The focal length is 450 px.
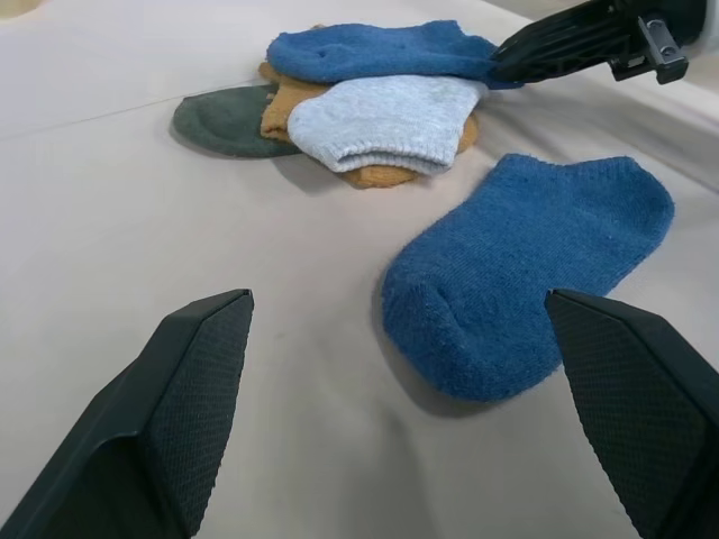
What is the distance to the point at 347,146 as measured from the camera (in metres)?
0.209

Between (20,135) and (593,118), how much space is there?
1.137 feet

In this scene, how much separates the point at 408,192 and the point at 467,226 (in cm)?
4.2

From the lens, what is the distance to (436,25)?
30.9 cm

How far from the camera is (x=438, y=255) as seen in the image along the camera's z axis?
0.581ft

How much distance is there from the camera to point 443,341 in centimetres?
14.3

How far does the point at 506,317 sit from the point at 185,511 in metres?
0.121

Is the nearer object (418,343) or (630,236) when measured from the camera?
(418,343)

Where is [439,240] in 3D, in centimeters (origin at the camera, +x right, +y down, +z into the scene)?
(3.4, -1.3, 18.6)

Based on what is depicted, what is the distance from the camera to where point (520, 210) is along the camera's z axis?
0.206 metres

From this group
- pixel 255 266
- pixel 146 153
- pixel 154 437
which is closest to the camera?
pixel 154 437

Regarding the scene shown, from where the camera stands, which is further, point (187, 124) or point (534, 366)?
point (187, 124)

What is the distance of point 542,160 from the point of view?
254 millimetres

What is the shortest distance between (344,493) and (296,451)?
18 mm

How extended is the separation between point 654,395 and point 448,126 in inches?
7.58

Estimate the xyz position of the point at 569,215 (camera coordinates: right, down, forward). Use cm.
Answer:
(9.8, -2.7, 20.6)

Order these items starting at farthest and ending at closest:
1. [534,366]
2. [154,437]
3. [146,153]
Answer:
[146,153] > [534,366] > [154,437]

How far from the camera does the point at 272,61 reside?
270 millimetres

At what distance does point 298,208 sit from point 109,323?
0.306ft

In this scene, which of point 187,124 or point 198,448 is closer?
point 198,448

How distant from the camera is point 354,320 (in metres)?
0.164

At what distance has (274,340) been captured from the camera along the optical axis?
0.509 feet

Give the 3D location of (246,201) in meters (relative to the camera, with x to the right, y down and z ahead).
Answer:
(-0.053, -0.034, 0.209)
